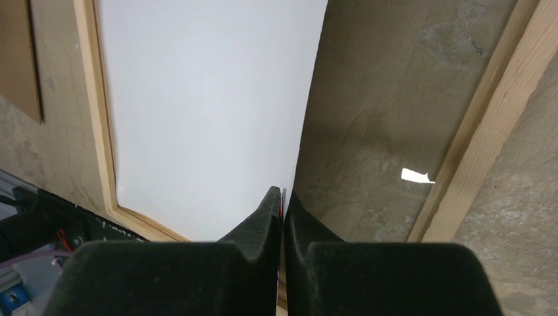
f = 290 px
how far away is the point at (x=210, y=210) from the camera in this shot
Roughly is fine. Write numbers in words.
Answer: Twenty-eight centimetres
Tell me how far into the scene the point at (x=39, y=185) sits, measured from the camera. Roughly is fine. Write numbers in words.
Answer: Forty-six centimetres
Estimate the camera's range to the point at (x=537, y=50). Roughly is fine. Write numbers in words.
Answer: Thirteen centimetres
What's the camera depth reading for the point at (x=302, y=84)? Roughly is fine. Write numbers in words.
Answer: Nineteen centimetres
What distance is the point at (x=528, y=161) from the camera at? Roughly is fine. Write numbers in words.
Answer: Fifteen centimetres
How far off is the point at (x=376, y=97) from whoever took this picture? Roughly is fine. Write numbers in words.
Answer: Eighteen centimetres
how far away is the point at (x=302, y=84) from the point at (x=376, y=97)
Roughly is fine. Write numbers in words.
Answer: Five centimetres
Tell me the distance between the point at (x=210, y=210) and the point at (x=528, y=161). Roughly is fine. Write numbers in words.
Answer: Twenty-five centimetres
